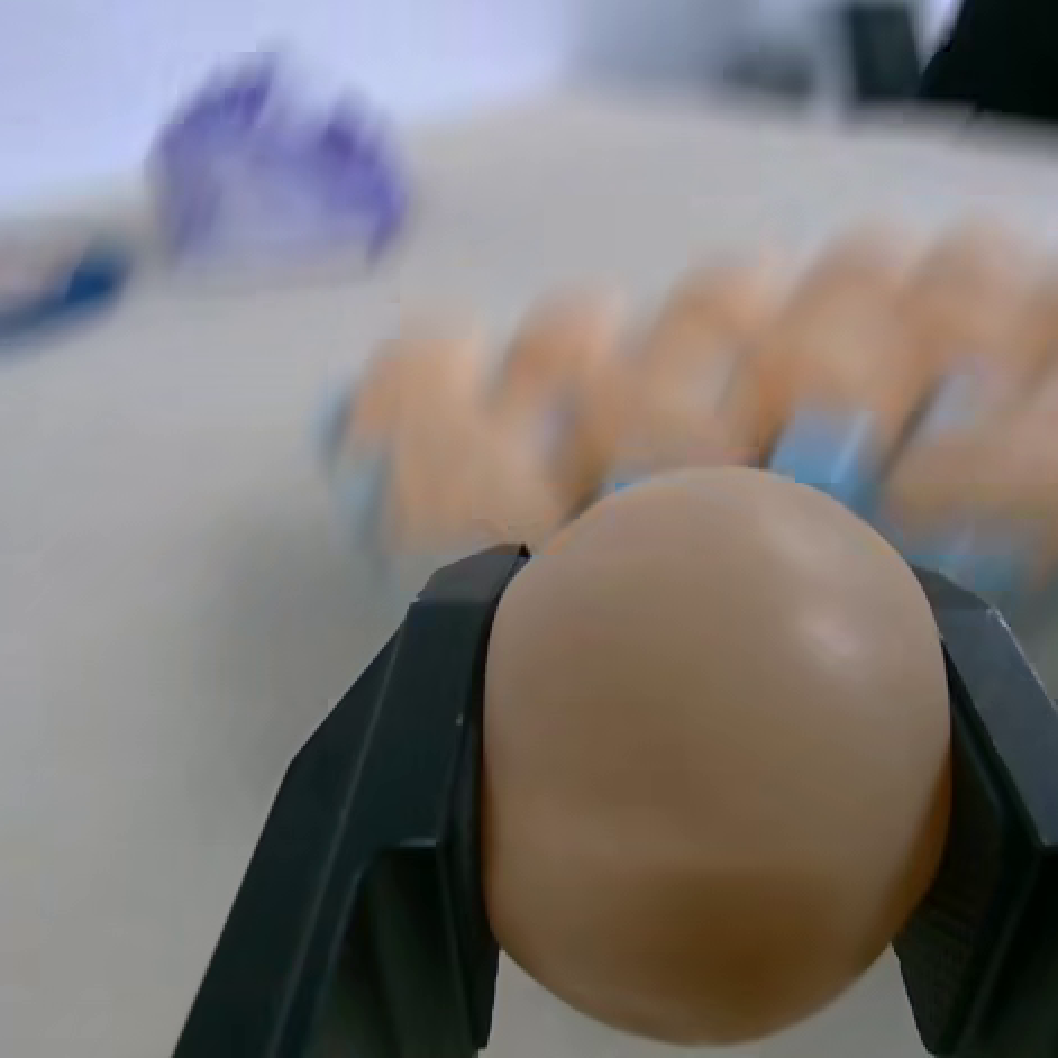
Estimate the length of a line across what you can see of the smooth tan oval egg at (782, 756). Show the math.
Actual size: about 3.4 cm
Opposite edges: (486, 756), (946, 756)
Apparent size = 946 - 486 = 460 px
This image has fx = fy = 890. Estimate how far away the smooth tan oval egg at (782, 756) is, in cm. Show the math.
Depth = focal length * actual size / apparent size = 890 * 3.4 / 460 = 6.6 cm
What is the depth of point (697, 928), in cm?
6.1
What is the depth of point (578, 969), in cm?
6.3
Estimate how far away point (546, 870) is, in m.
0.063
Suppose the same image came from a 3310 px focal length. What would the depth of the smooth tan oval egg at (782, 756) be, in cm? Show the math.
Depth = focal length * actual size / apparent size = 3310 * 3.4 / 460 = 24.5 cm
